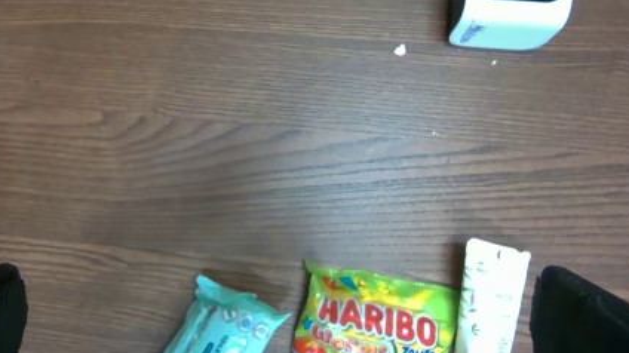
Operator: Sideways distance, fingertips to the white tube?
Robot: 18.7 centimeters to the right.
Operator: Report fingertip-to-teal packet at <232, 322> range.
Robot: It measures 32.6 centimeters.
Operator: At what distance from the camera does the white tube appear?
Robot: 40.0 centimeters from the camera.
